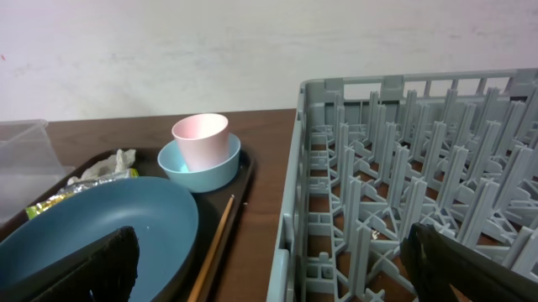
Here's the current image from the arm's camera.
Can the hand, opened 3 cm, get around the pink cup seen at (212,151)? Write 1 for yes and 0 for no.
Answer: 0
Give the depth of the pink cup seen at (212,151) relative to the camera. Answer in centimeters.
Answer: 35.5 cm
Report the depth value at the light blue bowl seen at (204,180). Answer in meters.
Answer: 0.360 m
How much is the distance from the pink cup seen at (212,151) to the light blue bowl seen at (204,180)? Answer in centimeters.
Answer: 4.1 cm
